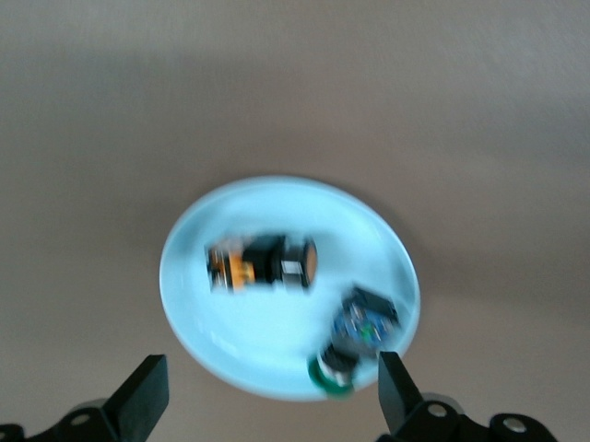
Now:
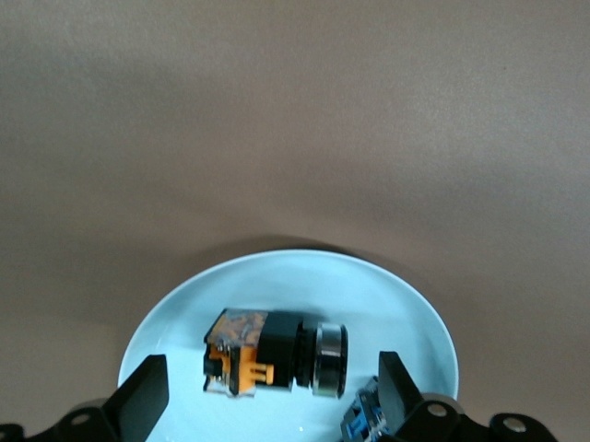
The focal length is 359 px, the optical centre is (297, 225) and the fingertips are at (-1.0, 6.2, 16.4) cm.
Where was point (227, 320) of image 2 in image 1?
[225, 239]
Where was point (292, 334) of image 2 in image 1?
[269, 246]
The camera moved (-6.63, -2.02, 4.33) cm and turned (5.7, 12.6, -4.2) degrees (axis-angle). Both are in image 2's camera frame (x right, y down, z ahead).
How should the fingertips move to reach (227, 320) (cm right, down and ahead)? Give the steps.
Same point in image 1: (225, 239)
Lens distortion: small
Without the rotation = (225, 239) rotated by (-5.7, -12.6, 4.2) degrees = (134, 269)
Shift in x = 134 − 227 = -93 px
Pixels from centre = 134 − 297 = -163 px
Depth = (focal length × move right − pixels from centre × move ahead) / shift = (359 × (-6.63) − (-163) × 4.33) / (-93) = (-2380.17 − (-705.79)) / (-93) = -1674.38 / (-93) = 18.0 cm
Right of the camera = (x − centre x) × depth / focal length = (227 − 297) × 18.0 / 359 = -3.5 cm
Down from the camera = (y − centre y) × depth / focal length = (320 − 225) × 18.0 / 359 = 4.8 cm
Offset = (right, down, depth) − fingertips = (-3.5, 4.8, 18.0) − (-1.0, 6.2, 16.4) = (-2.5, -1.4, 1.6) cm
Is that point where the fingertips would close? no
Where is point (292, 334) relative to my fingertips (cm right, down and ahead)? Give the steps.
Same point in image 1: (269, 246)
Lens distortion: small
Without the rotation = (269, 246) rotated by (-5.7, -12.6, 4.2) degrees = (183, 279)
Shift in x = 183 − 292 = -109 px
Pixels from centre = 183 − 297 = -114 px
Depth = (focal length × move right − pixels from centre × move ahead) / shift = (359 × (-6.63) − (-114) × 4.33) / (-109) = (-2380.17 − (-493.62)) / (-109) = -1886.55 / (-109) = 17.3 cm
Right of the camera = (x − centre x) × depth / focal length = (292 − 297) × 17.3 / 359 = -0.2 cm
Down from the camera = (y − centre y) × depth / focal length = (334 − 225) × 17.3 / 359 = 5.3 cm
Offset = (right, down, depth) − fingertips = (-0.2, 5.3, 17.3) − (-1.0, 6.2, 16.4) = (0.8, -0.9, 0.9) cm
Is that point where the fingertips would close? maybe
